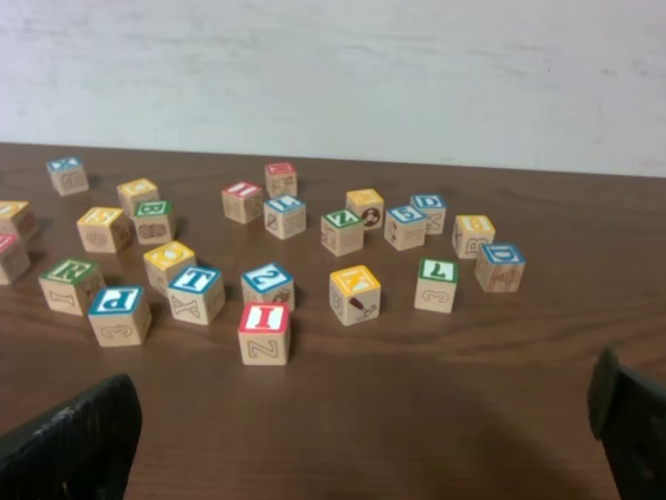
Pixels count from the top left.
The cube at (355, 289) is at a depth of 13 inches.
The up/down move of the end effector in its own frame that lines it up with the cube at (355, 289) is 4 inches down.
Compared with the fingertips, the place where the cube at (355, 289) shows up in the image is higher.
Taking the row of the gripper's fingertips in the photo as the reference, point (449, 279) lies above it.
